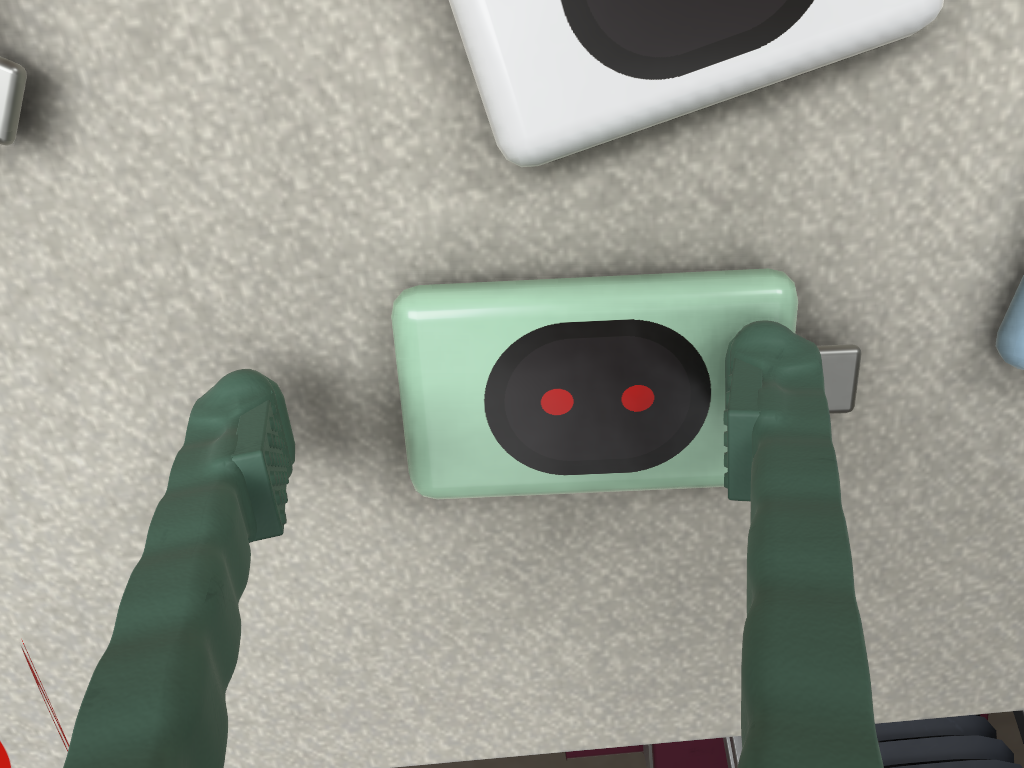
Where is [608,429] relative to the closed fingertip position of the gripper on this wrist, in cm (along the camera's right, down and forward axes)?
(2.4, 0.8, 0.4)

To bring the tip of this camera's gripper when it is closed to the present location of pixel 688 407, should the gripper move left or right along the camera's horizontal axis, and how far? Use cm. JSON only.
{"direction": "right", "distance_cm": 4.2}

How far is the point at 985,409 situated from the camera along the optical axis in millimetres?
191

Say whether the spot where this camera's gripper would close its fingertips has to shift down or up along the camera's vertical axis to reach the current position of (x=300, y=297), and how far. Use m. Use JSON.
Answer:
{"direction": "up", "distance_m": 0.023}

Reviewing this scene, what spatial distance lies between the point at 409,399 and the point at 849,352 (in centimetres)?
10.1

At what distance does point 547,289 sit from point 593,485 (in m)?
0.049

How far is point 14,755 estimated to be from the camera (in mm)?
233

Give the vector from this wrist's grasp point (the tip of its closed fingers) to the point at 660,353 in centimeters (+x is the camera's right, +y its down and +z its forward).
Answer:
(3.5, -0.9, -0.3)

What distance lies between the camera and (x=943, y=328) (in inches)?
7.21

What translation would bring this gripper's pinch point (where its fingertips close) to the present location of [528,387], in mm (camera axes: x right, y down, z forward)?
(5, -2, 0)

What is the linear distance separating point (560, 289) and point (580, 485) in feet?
0.158

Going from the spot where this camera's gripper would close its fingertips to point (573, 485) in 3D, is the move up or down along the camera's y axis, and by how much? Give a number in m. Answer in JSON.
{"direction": "down", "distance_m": 0.022}

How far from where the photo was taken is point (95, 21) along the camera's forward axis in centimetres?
15.8

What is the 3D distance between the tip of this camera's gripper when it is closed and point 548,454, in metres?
0.019

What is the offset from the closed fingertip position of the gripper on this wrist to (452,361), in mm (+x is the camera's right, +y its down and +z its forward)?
(-12, -7, -2)

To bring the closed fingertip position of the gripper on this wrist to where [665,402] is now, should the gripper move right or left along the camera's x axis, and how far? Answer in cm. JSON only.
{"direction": "right", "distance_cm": 3.7}

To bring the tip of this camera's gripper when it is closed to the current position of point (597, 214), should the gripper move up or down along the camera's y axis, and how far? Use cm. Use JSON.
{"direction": "up", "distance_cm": 4.1}

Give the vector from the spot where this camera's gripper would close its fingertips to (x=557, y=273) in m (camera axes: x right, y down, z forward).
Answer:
(0.012, -0.028, 0.004)

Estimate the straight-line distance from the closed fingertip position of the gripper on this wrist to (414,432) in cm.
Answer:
2.3

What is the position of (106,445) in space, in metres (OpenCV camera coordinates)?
(-0.103, 0.016, 0.194)
